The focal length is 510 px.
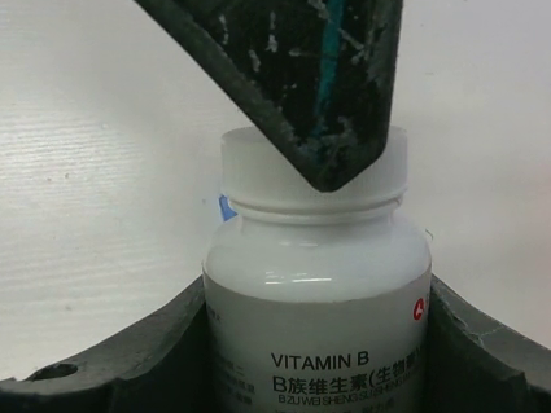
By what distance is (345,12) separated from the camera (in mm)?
63

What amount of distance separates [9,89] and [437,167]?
287 millimetres

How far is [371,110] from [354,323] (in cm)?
4.0

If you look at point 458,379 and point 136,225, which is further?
point 136,225

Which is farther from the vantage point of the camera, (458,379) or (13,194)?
(13,194)

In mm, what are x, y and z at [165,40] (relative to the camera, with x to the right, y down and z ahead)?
(-73, -110, 348)

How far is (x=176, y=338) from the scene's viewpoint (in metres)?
0.09

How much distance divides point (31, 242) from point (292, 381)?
268 mm

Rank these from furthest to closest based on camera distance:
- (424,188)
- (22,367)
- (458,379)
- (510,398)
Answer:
(424,188) → (22,367) → (458,379) → (510,398)

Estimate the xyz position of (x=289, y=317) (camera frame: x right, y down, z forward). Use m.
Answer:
(0.003, 0.020, 0.091)

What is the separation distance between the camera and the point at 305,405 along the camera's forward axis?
0.313 feet

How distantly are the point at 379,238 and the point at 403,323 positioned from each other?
0.02 meters

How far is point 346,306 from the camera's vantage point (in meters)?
0.09

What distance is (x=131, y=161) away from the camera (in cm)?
33.3

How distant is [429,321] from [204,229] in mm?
237

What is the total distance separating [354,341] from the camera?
0.301ft

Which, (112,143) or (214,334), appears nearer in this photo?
(214,334)

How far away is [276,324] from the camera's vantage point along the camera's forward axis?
0.303 ft

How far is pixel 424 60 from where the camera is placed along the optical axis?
375mm

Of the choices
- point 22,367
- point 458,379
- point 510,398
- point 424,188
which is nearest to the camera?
point 510,398

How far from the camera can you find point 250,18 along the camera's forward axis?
63mm

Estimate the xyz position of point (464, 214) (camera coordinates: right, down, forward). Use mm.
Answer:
(139, 6, 360)

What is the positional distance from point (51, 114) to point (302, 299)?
0.952ft
